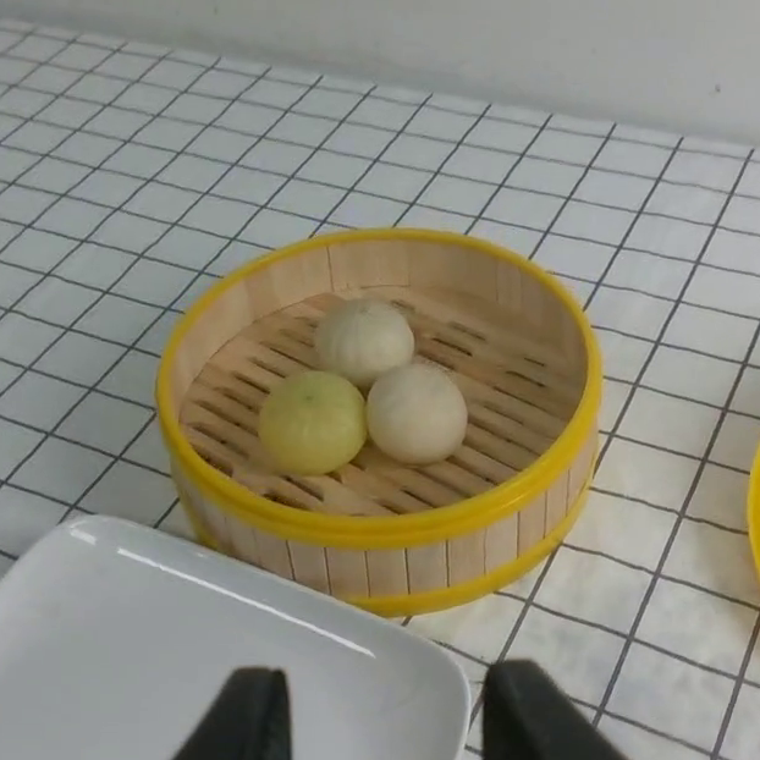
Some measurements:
The real width of the basket at <405, 539> is roughly 22.7 centimetres.
The basket at <405, 539> appears at a camera distance of 48.5 centimetres.
